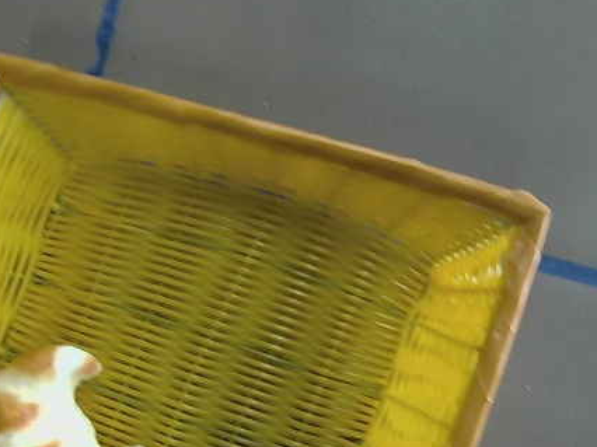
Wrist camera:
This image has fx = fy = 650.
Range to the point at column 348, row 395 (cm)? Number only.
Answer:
35.6
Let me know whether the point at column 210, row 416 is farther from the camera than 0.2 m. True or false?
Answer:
True
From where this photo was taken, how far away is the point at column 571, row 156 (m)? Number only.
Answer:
0.364
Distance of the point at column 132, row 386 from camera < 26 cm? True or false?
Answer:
False
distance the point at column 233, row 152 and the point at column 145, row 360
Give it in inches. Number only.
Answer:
5.1
